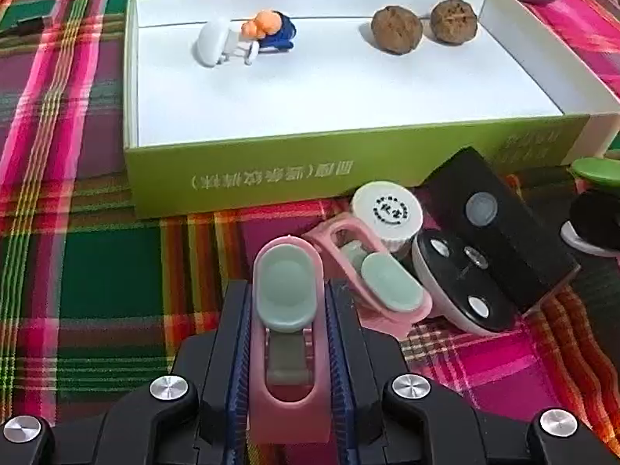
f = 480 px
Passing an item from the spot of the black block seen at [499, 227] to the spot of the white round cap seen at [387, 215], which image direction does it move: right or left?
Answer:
left
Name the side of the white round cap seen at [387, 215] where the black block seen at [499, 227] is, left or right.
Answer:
right
